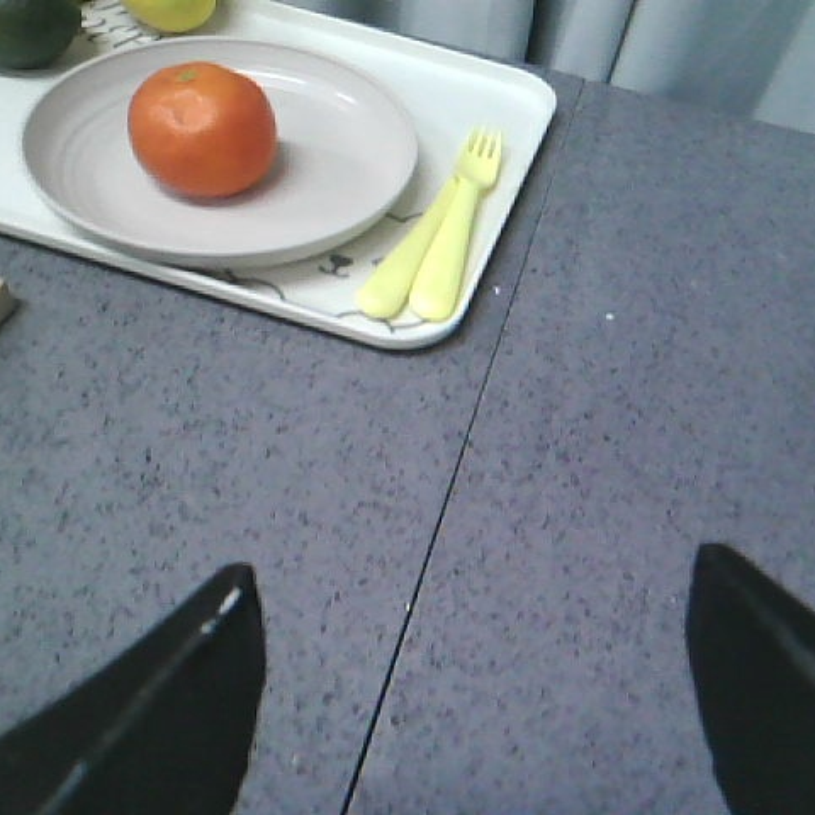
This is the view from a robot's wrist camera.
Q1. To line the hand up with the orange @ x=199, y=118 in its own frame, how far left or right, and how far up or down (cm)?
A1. Shift 12.7 centimetres to the left and 5.2 centimetres up.

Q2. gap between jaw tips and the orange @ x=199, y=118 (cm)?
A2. About 34.3 centimetres from the orange @ x=199, y=118.

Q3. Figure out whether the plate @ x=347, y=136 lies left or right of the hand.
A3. left

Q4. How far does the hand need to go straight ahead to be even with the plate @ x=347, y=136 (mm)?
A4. 411 millimetres more.

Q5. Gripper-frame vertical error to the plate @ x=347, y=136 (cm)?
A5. The TCP, moving up or down in the gripper's own frame to center on the plate @ x=347, y=136, needs to go 3.8 centimetres up.

